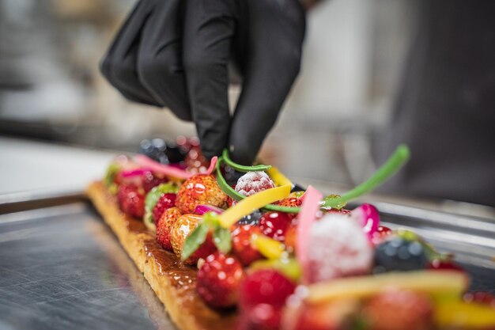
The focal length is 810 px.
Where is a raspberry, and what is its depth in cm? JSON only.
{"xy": [337, 249], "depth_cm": 26.0}
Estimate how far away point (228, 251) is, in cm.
30.9
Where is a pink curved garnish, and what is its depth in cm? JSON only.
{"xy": [306, 225], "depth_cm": 28.5}
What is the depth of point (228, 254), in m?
0.310
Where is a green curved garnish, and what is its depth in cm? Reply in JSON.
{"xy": [375, 177], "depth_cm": 27.7}
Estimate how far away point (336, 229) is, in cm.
26.0
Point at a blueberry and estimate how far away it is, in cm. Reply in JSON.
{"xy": [399, 256], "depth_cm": 26.5}
